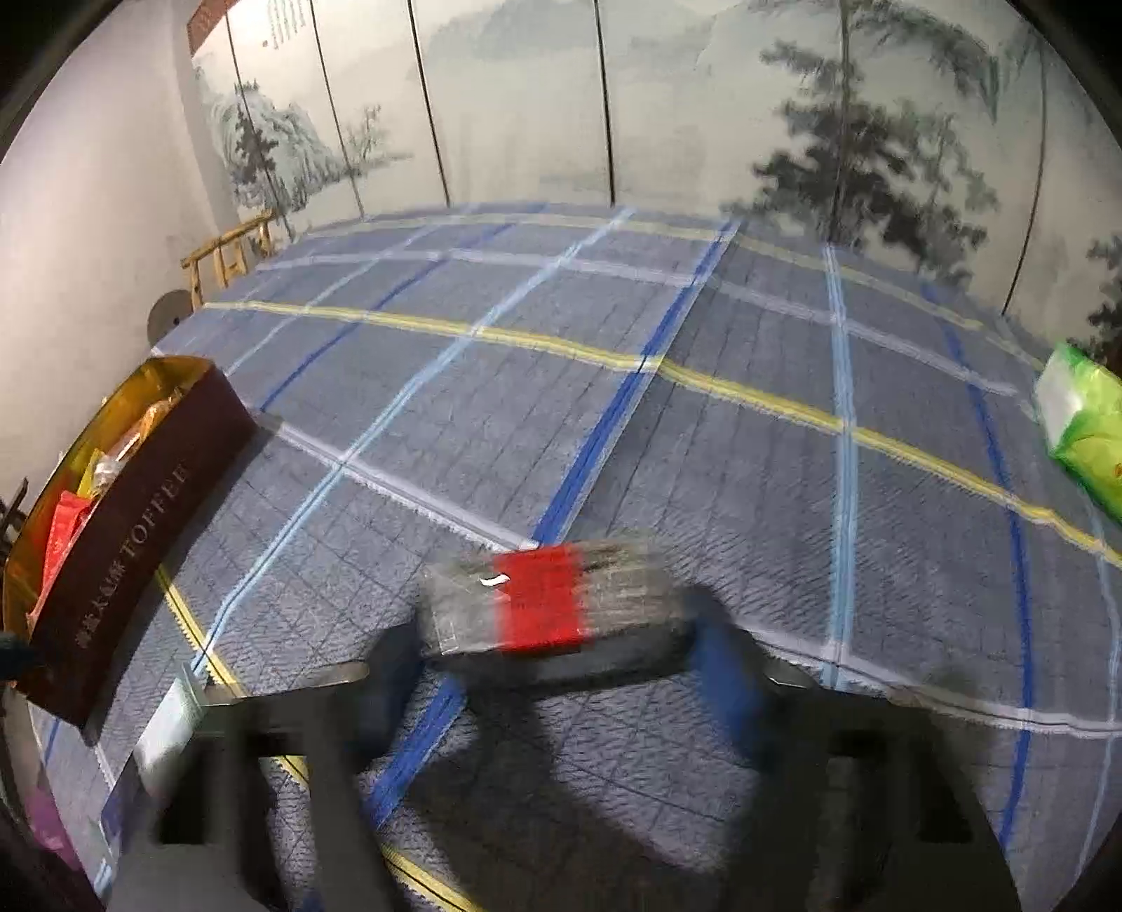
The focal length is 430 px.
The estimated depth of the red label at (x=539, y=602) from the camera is 9.4 centimeters.
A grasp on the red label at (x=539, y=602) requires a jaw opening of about 1.8 centimeters.
